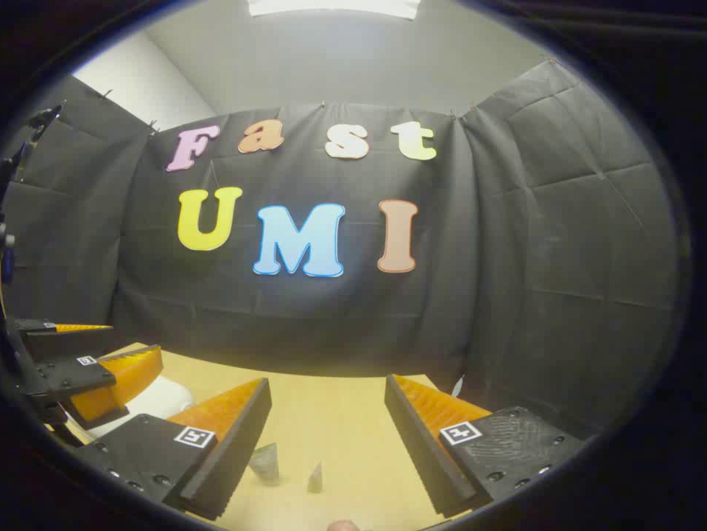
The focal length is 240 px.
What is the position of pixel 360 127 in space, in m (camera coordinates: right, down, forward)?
(0.048, -0.670, 0.838)

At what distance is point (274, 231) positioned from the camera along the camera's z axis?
794 mm

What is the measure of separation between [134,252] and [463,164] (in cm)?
153.4

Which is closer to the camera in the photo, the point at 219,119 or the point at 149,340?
the point at 149,340

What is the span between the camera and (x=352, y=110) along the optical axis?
84.6 cm

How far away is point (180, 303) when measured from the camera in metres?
0.742

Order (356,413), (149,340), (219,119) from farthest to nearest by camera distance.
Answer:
(219,119) > (149,340) > (356,413)

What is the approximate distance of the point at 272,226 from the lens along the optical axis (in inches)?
31.33

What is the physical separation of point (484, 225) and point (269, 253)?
0.800 meters

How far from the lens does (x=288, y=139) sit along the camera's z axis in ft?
2.695

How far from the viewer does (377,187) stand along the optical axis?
82.3 centimetres

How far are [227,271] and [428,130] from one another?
1.086 m

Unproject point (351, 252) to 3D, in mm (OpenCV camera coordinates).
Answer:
(-6, -50, 802)

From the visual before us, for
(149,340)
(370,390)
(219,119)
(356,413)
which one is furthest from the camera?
(219,119)

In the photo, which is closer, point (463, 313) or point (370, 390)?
point (370, 390)

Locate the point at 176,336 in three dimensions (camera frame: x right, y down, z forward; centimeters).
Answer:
(-73.5, 33.8, 72.8)

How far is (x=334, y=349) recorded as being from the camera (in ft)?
2.550

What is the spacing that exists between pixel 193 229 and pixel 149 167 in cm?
60.0

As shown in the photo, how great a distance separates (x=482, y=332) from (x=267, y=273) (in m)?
0.795

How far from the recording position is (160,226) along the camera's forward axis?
0.752 meters

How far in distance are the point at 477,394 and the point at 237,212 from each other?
1.169 meters

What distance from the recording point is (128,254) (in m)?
0.719

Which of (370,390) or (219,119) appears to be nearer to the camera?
(370,390)
